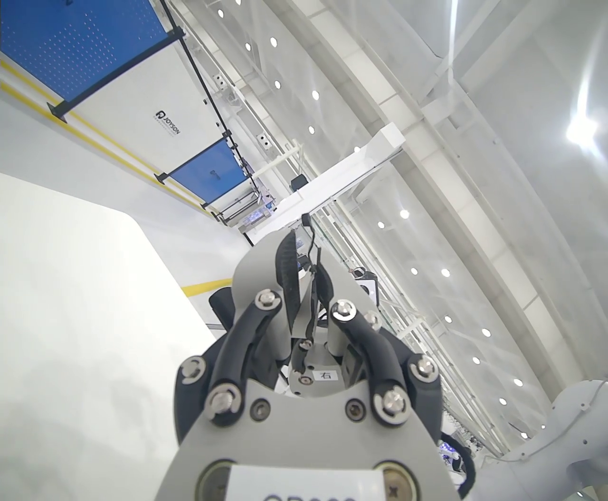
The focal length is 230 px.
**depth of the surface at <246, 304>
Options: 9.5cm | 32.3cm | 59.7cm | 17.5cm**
9.5cm

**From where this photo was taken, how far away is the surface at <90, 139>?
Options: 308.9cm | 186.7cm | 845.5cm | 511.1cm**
186.7cm

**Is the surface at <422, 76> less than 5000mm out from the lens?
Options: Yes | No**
Yes

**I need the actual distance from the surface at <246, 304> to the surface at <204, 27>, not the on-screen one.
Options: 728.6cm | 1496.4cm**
728.6cm

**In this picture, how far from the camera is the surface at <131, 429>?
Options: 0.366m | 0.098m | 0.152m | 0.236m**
0.236m

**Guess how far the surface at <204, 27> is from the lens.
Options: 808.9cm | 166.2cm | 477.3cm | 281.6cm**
477.3cm

